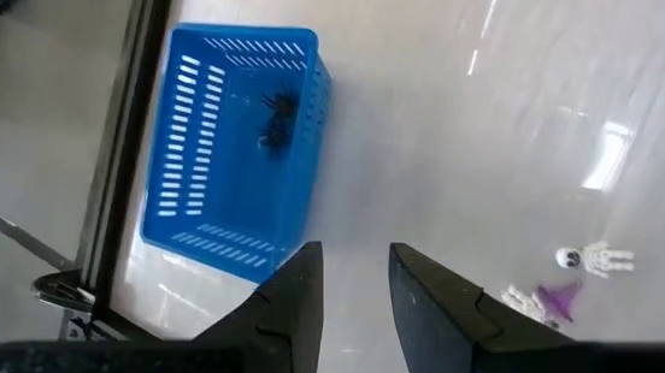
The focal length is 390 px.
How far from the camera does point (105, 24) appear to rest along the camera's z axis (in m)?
1.606

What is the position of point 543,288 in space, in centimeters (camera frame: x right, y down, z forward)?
(12.2, 5.9, 22.8)

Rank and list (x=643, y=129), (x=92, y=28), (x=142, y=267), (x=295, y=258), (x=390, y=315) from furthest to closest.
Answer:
(x=92, y=28) > (x=142, y=267) > (x=390, y=315) > (x=643, y=129) > (x=295, y=258)

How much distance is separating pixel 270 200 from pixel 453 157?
0.440ft

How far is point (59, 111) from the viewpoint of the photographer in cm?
171.7

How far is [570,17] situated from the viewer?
224 millimetres

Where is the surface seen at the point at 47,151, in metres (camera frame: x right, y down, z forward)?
(-1.319, -0.164, 1.751)

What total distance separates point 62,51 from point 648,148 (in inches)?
83.88

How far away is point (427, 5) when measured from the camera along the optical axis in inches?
10.00

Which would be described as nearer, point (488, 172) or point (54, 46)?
point (488, 172)

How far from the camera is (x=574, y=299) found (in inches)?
8.74

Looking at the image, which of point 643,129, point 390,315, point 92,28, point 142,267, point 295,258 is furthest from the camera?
point 92,28

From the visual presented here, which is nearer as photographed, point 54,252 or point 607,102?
point 607,102

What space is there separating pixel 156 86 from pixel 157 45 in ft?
0.116

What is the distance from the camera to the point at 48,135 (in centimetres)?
174.7

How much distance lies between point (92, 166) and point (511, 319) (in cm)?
189.2

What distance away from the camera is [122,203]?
35.7cm

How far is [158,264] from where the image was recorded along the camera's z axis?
34.2 cm

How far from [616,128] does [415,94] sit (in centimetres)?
11.3

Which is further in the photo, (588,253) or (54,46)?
(54,46)

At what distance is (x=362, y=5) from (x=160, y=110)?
0.156 meters

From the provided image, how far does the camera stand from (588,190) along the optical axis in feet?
0.722

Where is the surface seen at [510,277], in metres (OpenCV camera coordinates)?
(0.106, 0.055, 0.235)
